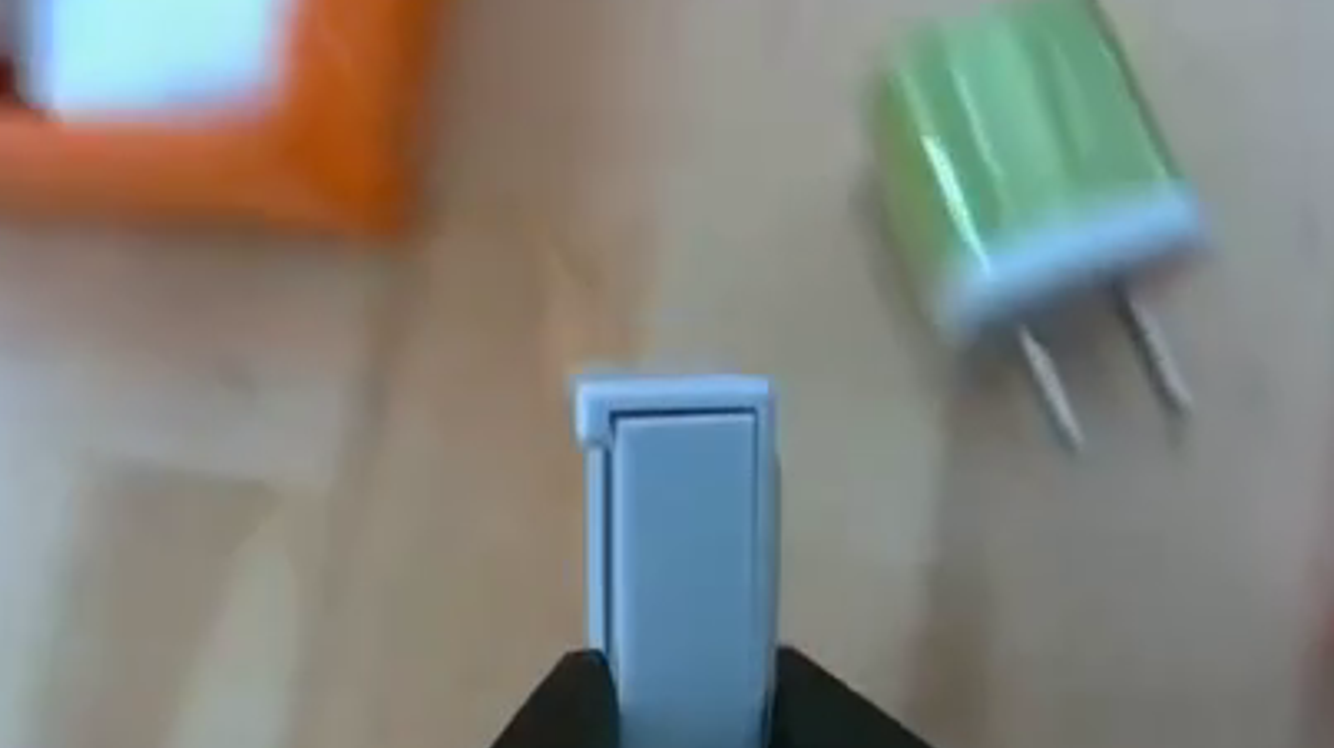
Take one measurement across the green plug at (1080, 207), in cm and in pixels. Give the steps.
Actual size ≈ 2.9 cm
Endpoints: (919, 280), (1175, 165)
Size in pixels = √((1175 - 919)² + (280 - 165)²) = 281 px
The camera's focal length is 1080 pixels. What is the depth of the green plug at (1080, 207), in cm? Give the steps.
Depth = focal length × actual size / size in pixels = 1080 × 2.9 / 281 = 11.1 cm
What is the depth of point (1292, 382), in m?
0.133
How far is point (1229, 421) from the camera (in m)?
0.134
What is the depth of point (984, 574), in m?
0.138
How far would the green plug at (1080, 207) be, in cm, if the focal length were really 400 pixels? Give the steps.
Depth = focal length × actual size / size in pixels = 400 × 2.9 / 281 = 4.1 cm
